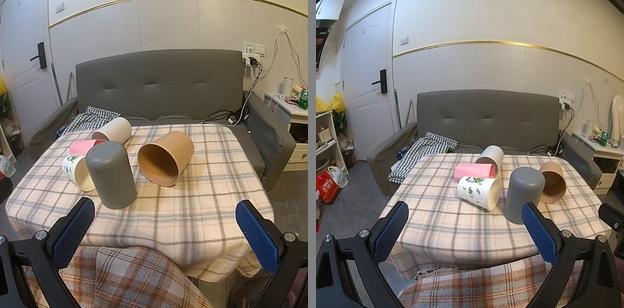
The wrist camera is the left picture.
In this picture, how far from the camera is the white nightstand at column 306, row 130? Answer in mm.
943

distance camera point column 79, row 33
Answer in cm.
97.8

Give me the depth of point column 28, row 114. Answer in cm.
150.7

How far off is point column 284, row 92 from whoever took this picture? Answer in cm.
88.0

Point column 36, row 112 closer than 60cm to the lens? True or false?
False.

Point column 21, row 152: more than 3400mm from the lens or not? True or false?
False.

